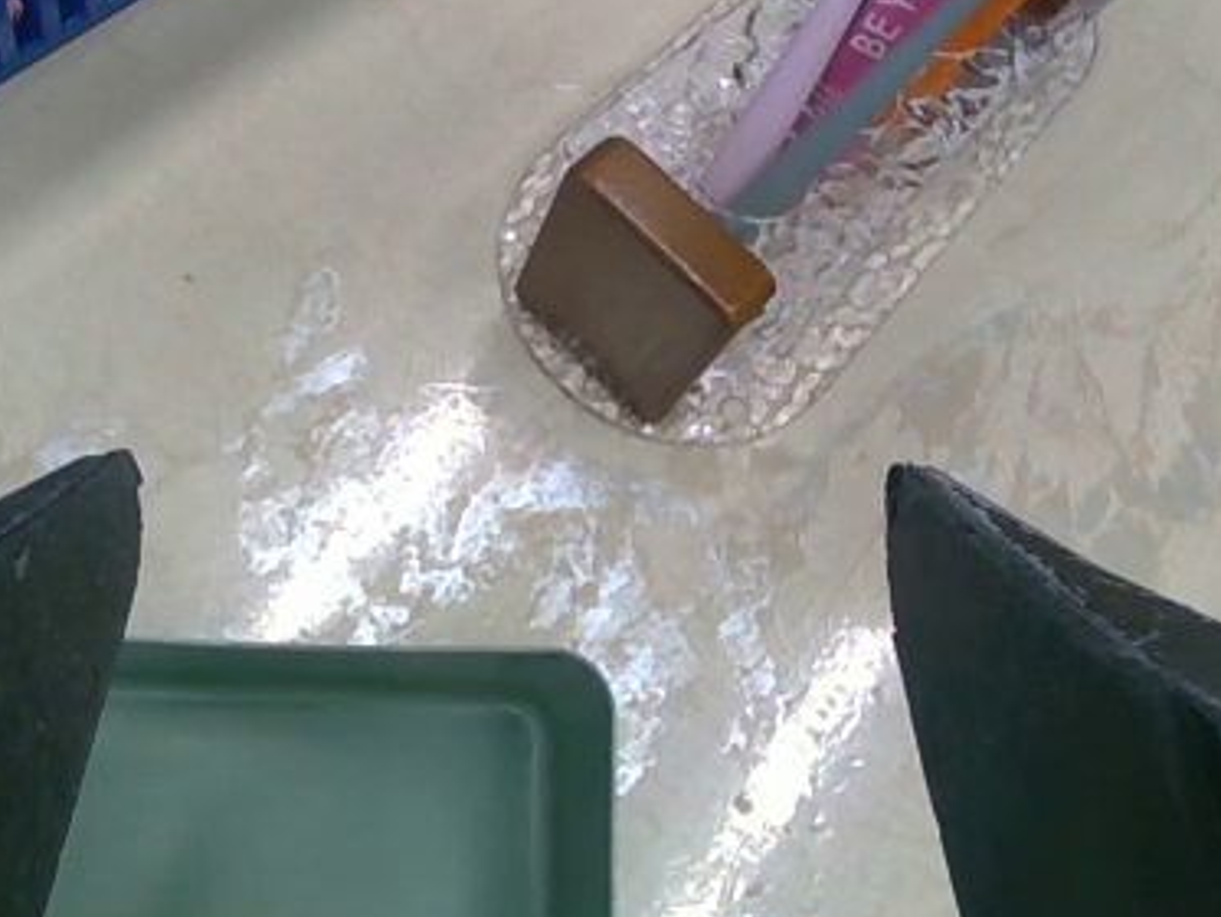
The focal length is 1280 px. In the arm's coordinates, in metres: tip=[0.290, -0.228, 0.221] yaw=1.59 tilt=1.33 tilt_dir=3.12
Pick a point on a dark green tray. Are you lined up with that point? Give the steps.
Dark green tray: pixel (342, 853)
Where the gripper would land if it went straight down: (381, 747)
Error right in the image ≈ -0.007 m
Error up in the image ≈ -0.025 m
Image right, in the arm's axes = (cos(yaw), sin(yaw)) = (cos(1.59), sin(1.59)) = (-0.019, 1.000)
Image up, in the arm's axes = (-sin(yaw), cos(yaw)) = (-1.000, -0.019)
Move = error right × image right + error up × image up = -0.007 × (-0.019, 1.000) + (-0.025) × (-1.000, -0.019) = (0.025, -0.007) m
New position = tip + move = (0.290, -0.228) + (0.025, -0.007) = (0.315, -0.235) m
Distance to move = √(0.025² + (-0.007)²) = 0.026 m
Lined up (within 0.02 m)? 0.026 ≥ 0.02, so no
